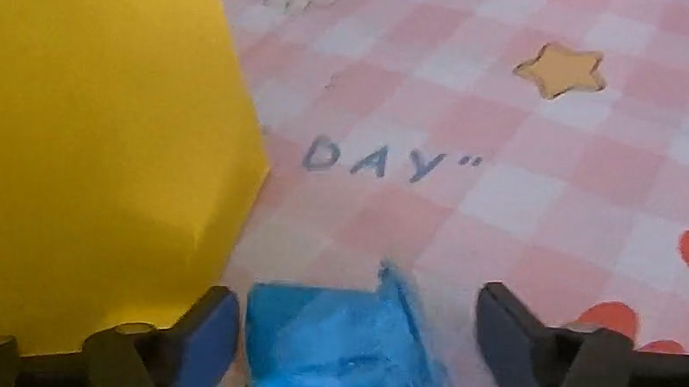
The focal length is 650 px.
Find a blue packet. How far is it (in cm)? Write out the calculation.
Location: (337, 356)
Edges: (249, 376), (428, 345)
Span in pixels = √((428 − 249)² + (376 − 345)²) = 182 px
Actual span ≈ 4.3 cm
Depth = focal length × actual span ÷ span in pixels = 650 × 4.3 ÷ 182 = 15.4 cm
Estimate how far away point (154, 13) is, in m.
0.152
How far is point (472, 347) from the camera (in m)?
0.163
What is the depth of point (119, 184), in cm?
14.4
